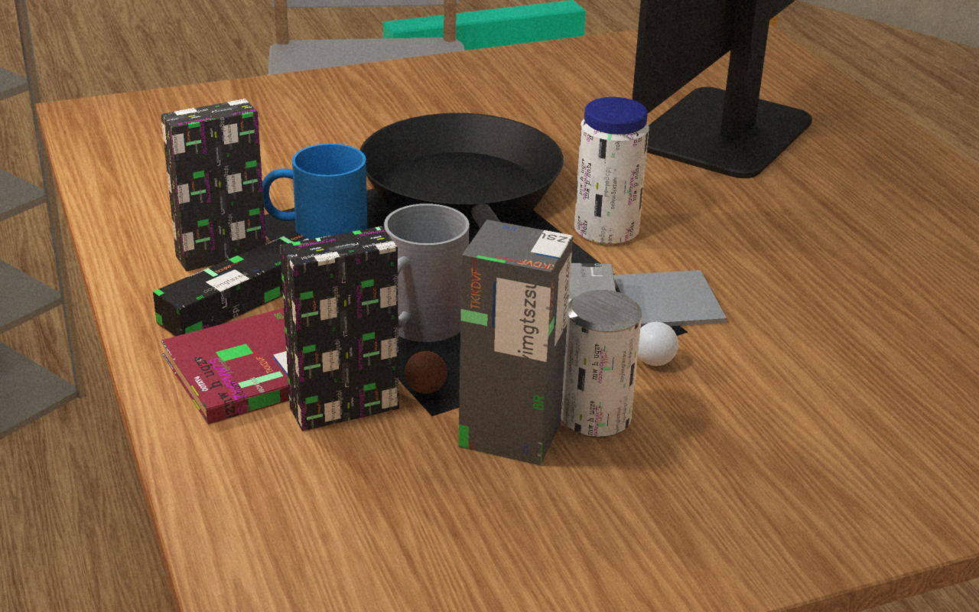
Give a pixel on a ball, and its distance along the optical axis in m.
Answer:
(657,343), 1.366 m

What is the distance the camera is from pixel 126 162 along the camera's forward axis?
5.685ft

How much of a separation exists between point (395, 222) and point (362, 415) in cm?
21.4

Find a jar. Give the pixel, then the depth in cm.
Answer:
(611, 170), 153.6 cm

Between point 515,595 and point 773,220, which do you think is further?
point 773,220

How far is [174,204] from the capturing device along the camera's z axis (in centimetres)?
149.7

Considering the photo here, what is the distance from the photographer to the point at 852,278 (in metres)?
1.55

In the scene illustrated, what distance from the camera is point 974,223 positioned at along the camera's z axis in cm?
165.8

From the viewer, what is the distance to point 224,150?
147.1 cm

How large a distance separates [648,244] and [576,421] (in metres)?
0.37

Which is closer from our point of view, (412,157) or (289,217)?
(289,217)

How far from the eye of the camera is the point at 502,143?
1.76 metres

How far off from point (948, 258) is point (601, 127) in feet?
1.38

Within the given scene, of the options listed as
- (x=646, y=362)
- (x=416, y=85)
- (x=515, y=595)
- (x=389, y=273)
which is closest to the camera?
(x=515, y=595)

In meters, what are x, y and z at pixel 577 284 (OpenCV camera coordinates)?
(0.090, -0.022, 1.461)

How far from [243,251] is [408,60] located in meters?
0.58

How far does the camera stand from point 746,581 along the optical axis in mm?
1139

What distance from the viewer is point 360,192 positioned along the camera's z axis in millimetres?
1550

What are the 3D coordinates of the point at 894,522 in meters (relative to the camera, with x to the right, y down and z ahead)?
(0.342, 0.183, 1.205)
